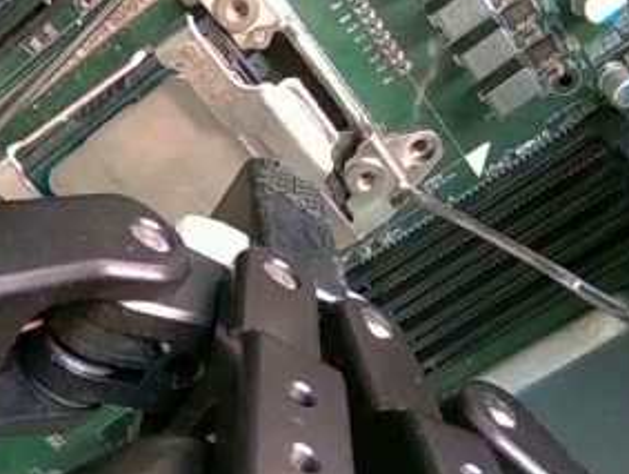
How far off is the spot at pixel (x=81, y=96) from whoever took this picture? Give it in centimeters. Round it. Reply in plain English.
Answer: The spot at pixel (x=81, y=96) has a depth from the camera of 18 centimeters.
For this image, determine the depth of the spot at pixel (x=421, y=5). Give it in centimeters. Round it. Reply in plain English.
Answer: The distance between the lens and the spot at pixel (x=421, y=5) is 18 centimeters.
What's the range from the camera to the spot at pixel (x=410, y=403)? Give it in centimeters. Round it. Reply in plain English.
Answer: The spot at pixel (x=410, y=403) has a depth from the camera of 11 centimeters.
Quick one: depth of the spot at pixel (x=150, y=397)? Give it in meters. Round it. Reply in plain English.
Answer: The distance between the lens and the spot at pixel (x=150, y=397) is 0.12 meters.
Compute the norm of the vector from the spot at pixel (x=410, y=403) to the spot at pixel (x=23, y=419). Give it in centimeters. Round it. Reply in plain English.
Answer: The distance separating the spot at pixel (x=410, y=403) and the spot at pixel (x=23, y=419) is roughly 5 centimeters.
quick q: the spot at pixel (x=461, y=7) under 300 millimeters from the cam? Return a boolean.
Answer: true
